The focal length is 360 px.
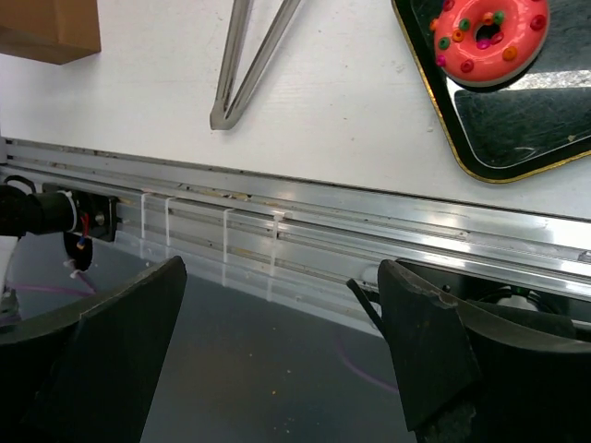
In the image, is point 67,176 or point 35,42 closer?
point 35,42

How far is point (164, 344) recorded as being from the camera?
0.426ft

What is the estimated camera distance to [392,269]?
13.1 centimetres

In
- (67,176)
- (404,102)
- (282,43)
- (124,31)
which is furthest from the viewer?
(67,176)

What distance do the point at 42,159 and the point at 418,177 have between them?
25.37 inches

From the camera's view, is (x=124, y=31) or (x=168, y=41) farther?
(x=124, y=31)

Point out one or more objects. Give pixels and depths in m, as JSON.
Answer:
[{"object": "aluminium rail", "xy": [369, 221], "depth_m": 0.330}, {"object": "donut", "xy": [489, 38], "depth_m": 0.236}]

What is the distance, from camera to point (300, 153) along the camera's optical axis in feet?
1.157

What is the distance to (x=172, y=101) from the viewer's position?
43.5 cm

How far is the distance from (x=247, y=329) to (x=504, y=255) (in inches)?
10.96

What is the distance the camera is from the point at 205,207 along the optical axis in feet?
1.426

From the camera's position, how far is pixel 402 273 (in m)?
0.125

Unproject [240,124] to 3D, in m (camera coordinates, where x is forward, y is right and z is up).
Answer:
(0.386, -0.059, 0.110)

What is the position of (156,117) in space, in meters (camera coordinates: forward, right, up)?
(0.453, -0.175, 0.138)

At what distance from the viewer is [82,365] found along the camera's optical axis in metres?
0.080

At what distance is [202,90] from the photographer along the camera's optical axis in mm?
407

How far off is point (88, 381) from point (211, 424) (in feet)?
1.529

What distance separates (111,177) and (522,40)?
512 mm
